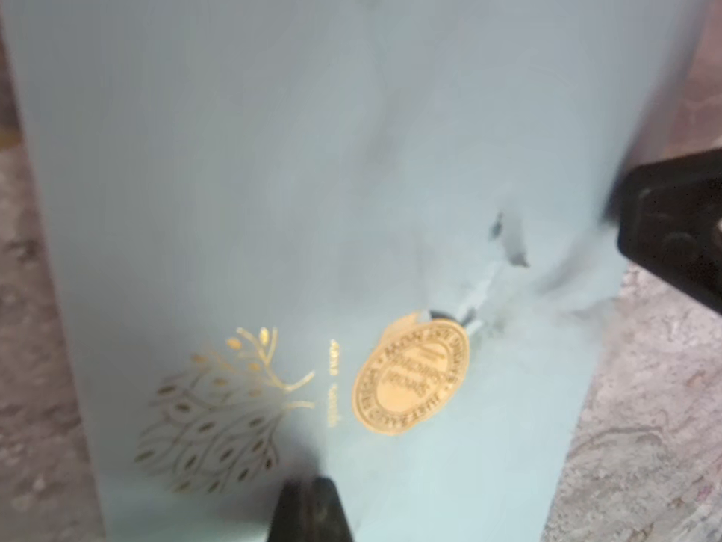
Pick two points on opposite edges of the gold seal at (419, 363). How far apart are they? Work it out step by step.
Real span ≈ 2.5 cm
Edges: (375, 430), (448, 320)
Apparent span = sqrt((448 - 375)^2 + (430 - 320)^2) = 132 px
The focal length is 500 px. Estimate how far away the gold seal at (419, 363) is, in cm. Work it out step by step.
Depth = focal length * real span / apparent span = 500 * 2.5 / 132 = 9.5 cm
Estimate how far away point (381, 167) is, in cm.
7.5
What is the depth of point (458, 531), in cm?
12.9
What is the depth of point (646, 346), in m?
0.131
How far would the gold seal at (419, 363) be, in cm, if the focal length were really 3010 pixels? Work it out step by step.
Depth = focal length * real span / apparent span = 3010 * 2.5 / 132 = 57.0 cm
